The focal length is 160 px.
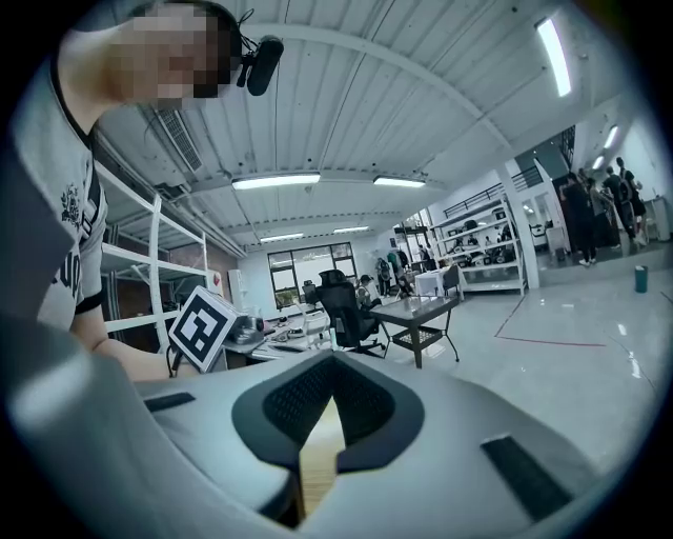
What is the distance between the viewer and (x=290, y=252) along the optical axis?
4.434m

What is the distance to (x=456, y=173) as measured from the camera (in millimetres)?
2757

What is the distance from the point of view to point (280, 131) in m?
1.419

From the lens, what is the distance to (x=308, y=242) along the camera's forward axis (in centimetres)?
451.7

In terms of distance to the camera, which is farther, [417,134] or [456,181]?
[456,181]

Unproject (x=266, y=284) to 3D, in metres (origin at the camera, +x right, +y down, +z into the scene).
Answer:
(-2.005, 0.461, 4.297)

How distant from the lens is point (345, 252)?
4632 millimetres

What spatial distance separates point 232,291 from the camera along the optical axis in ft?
12.369

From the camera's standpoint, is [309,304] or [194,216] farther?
[309,304]

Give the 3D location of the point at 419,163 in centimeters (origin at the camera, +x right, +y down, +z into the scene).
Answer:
(152.8, -195.5, 245.6)

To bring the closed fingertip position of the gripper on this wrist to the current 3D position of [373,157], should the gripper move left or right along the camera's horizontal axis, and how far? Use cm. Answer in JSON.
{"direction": "right", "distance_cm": 59.0}

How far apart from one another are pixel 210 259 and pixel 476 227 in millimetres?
5599

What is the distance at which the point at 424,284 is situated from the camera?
2.794 metres

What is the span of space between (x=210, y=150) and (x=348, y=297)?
2.307 metres

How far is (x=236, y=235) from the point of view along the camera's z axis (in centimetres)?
360.6

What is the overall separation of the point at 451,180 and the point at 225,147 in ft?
14.825

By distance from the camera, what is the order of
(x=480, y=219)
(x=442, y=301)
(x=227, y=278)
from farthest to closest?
1. (x=227, y=278)
2. (x=480, y=219)
3. (x=442, y=301)

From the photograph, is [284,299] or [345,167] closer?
[345,167]

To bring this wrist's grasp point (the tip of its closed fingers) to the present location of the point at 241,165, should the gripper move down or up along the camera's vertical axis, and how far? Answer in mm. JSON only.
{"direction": "up", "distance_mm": 1450}

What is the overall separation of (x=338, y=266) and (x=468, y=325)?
11.211 feet

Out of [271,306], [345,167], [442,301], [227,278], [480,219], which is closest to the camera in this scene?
[442,301]

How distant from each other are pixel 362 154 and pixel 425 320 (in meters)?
2.370

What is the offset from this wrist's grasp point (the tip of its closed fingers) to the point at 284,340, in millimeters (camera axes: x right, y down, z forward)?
(-998, 1324, 2704)

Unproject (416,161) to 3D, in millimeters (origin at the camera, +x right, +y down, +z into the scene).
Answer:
(1450, -1943, 2390)

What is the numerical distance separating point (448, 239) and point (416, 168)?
5.545 feet

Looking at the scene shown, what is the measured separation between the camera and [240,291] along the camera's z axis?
3.847 metres

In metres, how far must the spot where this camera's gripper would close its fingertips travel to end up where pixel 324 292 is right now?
1.496
